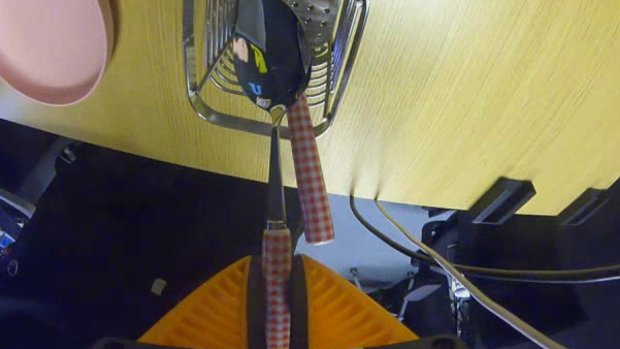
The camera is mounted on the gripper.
Input: Would you say the point at 101,18 or the point at 208,164 is farther from the camera? Tell me briefly.
Output: The point at 208,164 is the farther one.
Input: Along the viewing direction, how far away is the point at 131,183? Tell me briefly.
Output: 0.382 meters from the camera.
Input: Estimate the camera's range to the point at 167,123. Tell me briefly.
Output: 0.313 meters.
Input: Estimate how far from the lens the point at 252,189 is. Tell me briefly.
Output: It's roughly 0.387 meters from the lens.
Input: how far the point at 252,189 from the point at 208,164
Tell me briefly.
Output: Just about 0.061 meters.
